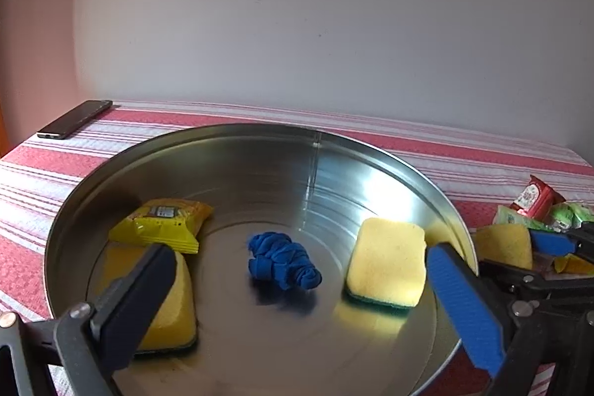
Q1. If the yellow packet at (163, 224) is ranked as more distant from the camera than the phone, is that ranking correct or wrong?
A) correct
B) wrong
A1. B

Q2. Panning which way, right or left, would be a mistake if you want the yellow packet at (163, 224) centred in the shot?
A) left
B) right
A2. B

